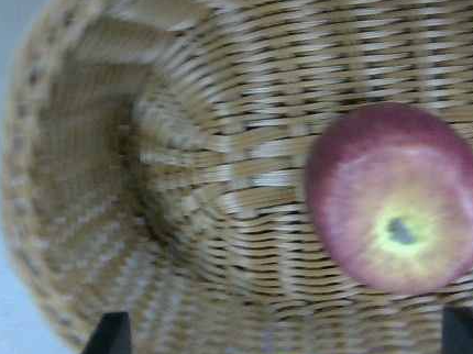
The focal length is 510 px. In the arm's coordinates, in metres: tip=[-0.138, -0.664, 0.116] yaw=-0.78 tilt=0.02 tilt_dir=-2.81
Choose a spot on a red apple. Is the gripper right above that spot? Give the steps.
Red apple: pixel (395, 185)
Spot straight below the gripper: (271, 223)
Gap right in the image ≈ 0.044 m
Gap up in the image ≈ 0.034 m
Image right, in the arm's axes = (cos(yaw), sin(yaw)) = (cos(-0.78), sin(-0.78)) = (0.711, -0.703)
Image up, in the arm's axes = (-sin(yaw), cos(yaw)) = (0.703, 0.711)
Move = gap right × image right + gap up × image up = 0.044 × (0.711, -0.703) + 0.034 × (0.703, 0.711) = (0.055, -0.007) m
Goal = tip + move = (-0.138, -0.664) + (0.055, -0.007) = (-0.083, -0.671) m
Distance to move = √(0.055² + (-0.007)²) = 0.055 m
Lined up (within 0.02 m)? 0.055 ≥ 0.02, so no
